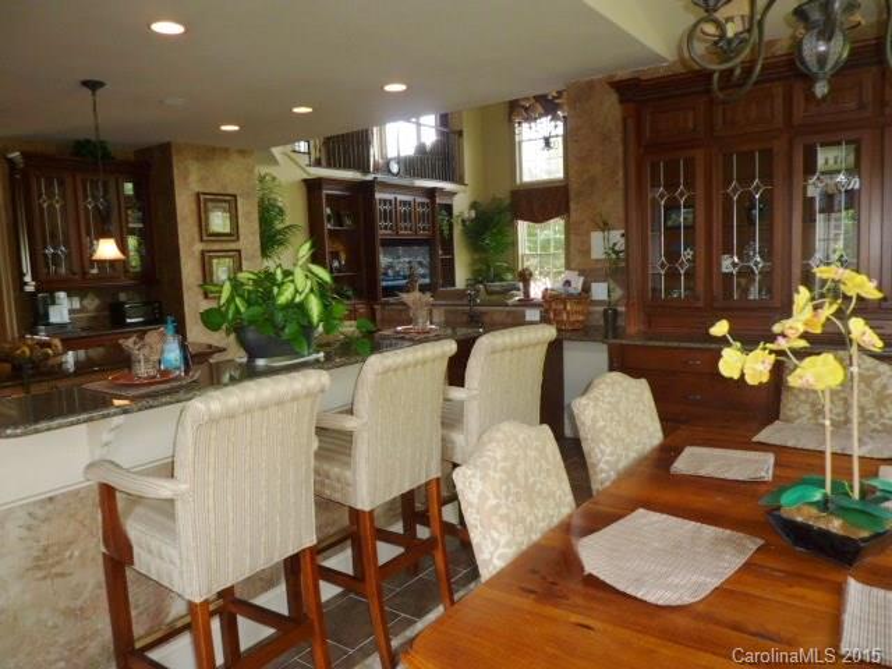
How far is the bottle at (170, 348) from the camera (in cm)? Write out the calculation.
Edge pixels: (172, 315), (172, 374)
Actual size ~ 22.9 cm
Size in the image = 374 - 315 = 59 px
Focal length ~ 640 px
Depth = focal length * actual size / size in the image = 640 * 22.9 / 59 = 248.4 cm
